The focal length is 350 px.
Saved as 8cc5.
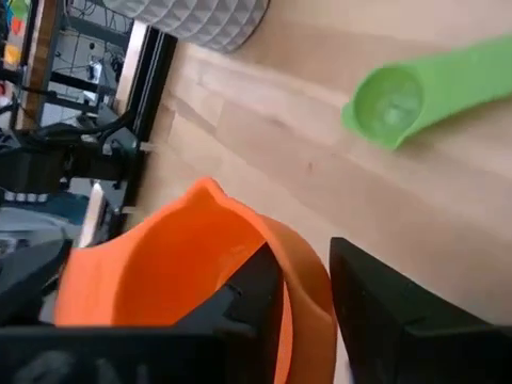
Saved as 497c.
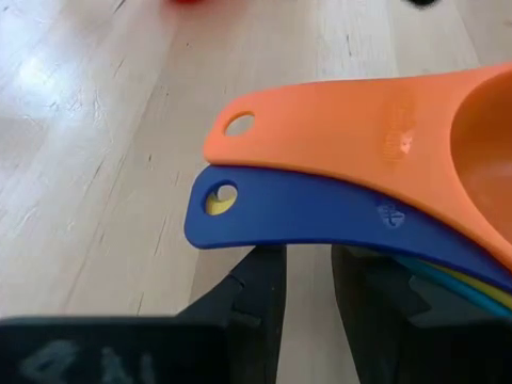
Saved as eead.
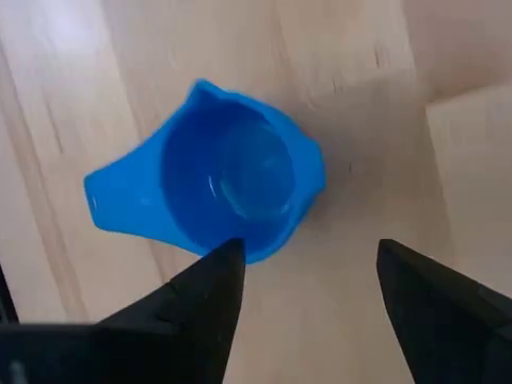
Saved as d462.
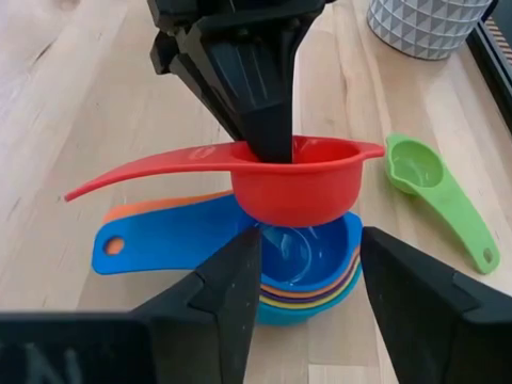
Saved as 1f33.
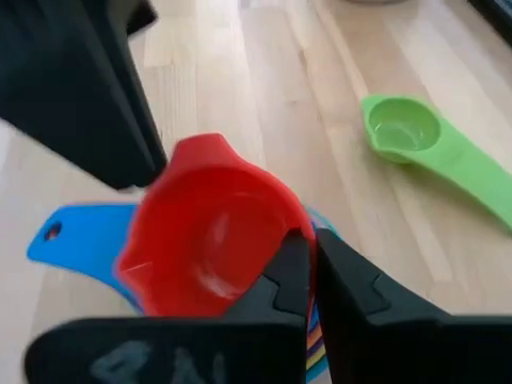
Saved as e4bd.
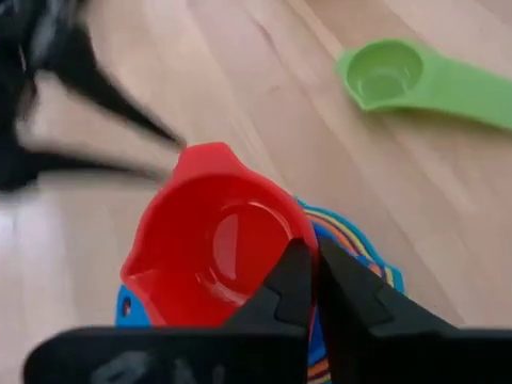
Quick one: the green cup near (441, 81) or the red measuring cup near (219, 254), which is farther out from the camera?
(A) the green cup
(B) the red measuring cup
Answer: (A) the green cup
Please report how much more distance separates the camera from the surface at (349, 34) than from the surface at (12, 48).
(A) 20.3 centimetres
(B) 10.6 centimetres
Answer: (B) 10.6 centimetres
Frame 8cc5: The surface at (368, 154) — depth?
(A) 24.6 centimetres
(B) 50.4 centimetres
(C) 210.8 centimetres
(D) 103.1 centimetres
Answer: (A) 24.6 centimetres
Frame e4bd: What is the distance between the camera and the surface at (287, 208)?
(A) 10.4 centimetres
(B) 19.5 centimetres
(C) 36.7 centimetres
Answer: (A) 10.4 centimetres
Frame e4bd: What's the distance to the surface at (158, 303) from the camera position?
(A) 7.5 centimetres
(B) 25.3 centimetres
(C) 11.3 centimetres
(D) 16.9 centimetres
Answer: (C) 11.3 centimetres
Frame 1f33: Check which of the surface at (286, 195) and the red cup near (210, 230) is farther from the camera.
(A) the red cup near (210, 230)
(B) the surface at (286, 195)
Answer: (A) the red cup near (210, 230)
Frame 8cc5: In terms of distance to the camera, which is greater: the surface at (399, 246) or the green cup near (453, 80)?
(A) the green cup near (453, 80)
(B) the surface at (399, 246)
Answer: (B) the surface at (399, 246)
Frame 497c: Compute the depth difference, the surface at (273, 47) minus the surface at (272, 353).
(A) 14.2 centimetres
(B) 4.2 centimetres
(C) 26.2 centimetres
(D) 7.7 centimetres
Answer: (A) 14.2 centimetres
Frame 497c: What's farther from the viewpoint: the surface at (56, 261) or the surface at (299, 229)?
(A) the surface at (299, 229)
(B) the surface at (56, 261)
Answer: (B) the surface at (56, 261)
